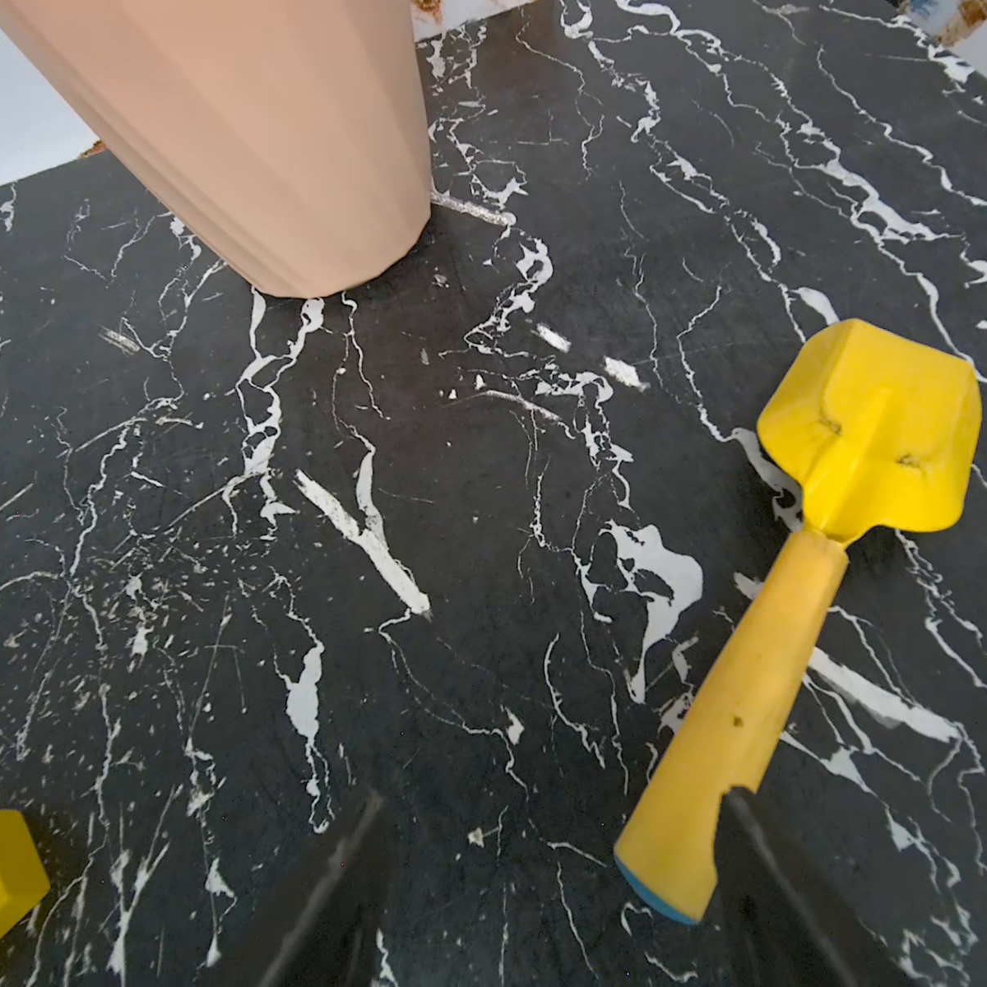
How much more must the gripper move forward for its fingers to be level with the yellow toy shovel at <874, 428>? (Unit: mm) No need to be exact.

104 millimeters

which direction should the robot hand go, and how much, to face the yellow toy shovel at <874, 428> straight on
(Unit: mm) No need to be exact.

100 millimeters right / 29 millimeters up

